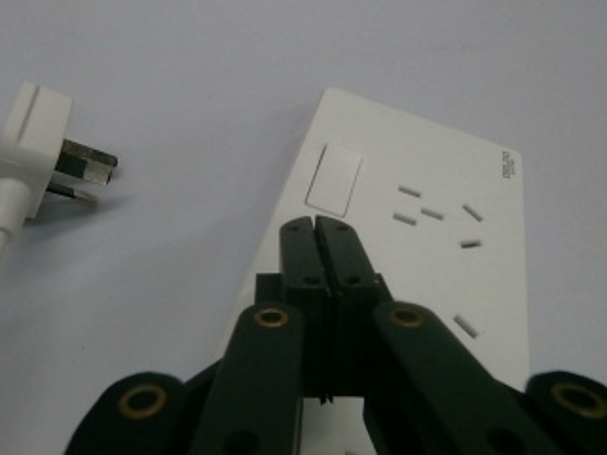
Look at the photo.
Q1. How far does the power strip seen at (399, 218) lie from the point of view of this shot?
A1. Somewhere near 140 millimetres.

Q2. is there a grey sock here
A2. no

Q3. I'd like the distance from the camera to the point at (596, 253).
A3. Approximately 185 millimetres.

